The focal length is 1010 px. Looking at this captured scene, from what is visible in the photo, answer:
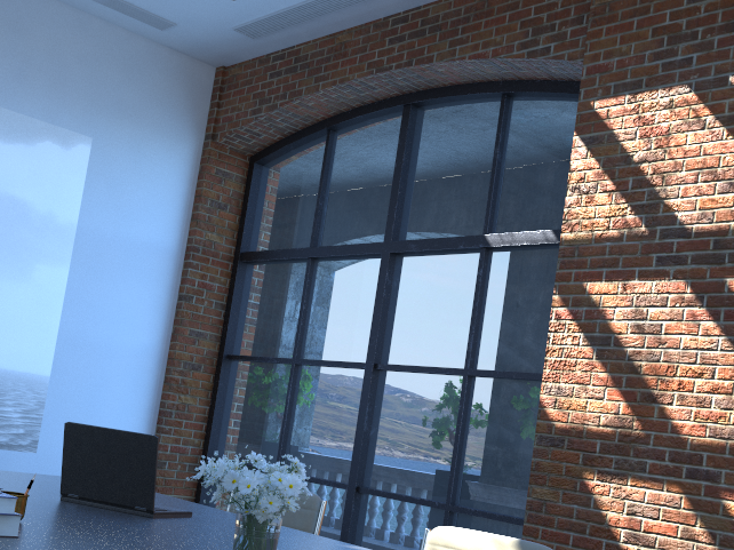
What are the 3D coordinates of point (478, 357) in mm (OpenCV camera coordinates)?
(687, 509, 6235)

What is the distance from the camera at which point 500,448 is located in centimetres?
595

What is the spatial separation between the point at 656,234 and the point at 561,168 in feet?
4.13

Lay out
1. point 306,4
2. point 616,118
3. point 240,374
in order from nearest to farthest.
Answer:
point 616,118, point 306,4, point 240,374

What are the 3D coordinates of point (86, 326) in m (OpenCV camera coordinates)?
(-2.09, 0.38, 7.52)

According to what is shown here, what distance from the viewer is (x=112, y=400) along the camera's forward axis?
7.64 metres

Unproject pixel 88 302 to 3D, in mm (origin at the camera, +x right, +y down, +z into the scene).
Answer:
(-2077, 206, 7536)

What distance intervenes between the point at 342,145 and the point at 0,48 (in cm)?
251

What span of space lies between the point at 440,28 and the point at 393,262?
1.57 meters

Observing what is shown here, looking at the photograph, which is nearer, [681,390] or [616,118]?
[681,390]

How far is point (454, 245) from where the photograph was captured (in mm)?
6508

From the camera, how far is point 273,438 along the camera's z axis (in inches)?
297

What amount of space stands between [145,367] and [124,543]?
5.28 metres

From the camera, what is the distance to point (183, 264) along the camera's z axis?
810cm

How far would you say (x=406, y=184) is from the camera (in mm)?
7072

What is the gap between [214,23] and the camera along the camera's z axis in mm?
7457

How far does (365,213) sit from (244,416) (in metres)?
1.90

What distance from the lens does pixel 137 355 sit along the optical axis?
7800 mm

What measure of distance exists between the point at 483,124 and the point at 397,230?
0.93 meters

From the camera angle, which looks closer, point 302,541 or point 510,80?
point 302,541

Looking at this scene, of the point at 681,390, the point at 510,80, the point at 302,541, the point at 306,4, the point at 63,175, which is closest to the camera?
the point at 302,541

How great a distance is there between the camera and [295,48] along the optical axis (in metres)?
7.62

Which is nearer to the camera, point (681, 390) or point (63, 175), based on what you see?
point (681, 390)
